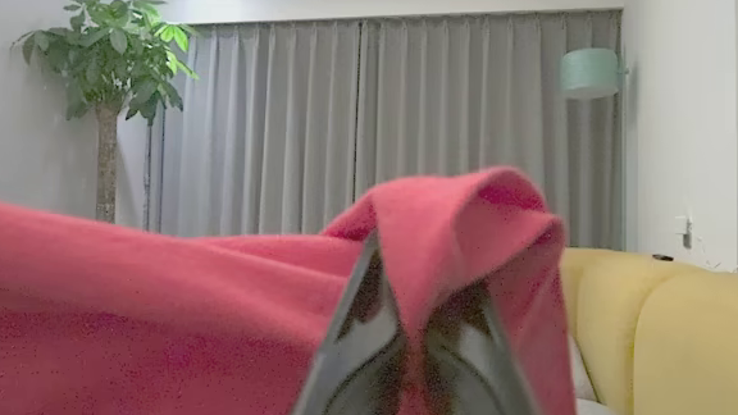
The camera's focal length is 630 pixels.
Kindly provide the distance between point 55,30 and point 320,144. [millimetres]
1550 mm
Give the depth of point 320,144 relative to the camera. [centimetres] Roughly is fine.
398 cm
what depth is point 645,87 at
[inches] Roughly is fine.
116 in
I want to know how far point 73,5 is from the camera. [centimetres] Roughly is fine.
339 cm
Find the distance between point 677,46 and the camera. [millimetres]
2330 mm
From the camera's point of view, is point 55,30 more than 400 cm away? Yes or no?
No
